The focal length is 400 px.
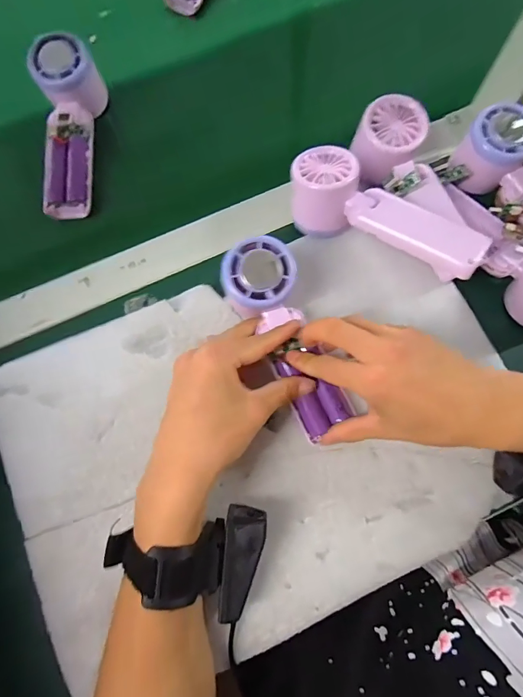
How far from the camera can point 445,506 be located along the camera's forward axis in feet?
1.002

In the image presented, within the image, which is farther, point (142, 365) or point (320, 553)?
point (142, 365)

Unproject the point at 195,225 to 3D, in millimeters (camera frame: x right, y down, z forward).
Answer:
(-63, -117, 381)

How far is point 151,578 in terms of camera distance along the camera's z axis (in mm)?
235

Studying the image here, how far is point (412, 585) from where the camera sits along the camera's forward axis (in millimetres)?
297

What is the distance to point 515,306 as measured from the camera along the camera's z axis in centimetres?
33.9

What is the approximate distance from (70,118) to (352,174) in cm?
27.9

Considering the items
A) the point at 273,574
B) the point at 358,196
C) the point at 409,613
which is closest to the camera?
the point at 409,613

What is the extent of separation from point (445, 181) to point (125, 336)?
319mm

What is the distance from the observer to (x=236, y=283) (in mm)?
301

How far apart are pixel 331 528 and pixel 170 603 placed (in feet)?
0.419

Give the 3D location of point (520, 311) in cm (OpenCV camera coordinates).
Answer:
(21.8, -3.1, 33.6)

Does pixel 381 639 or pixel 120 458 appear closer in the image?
pixel 381 639

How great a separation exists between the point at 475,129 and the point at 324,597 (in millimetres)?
398

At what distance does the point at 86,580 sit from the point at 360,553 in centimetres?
20.6

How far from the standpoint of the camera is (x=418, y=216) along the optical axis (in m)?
0.312

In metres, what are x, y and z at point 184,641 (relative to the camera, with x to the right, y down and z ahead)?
(-0.047, 0.182, 0.248)

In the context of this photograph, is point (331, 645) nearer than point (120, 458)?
Yes

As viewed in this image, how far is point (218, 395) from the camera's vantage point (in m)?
0.259

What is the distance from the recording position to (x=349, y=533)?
30.6 cm

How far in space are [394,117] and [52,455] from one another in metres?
0.394

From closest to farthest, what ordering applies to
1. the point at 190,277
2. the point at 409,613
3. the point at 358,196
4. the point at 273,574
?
the point at 409,613, the point at 273,574, the point at 358,196, the point at 190,277

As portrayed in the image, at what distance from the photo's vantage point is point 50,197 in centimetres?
37.7
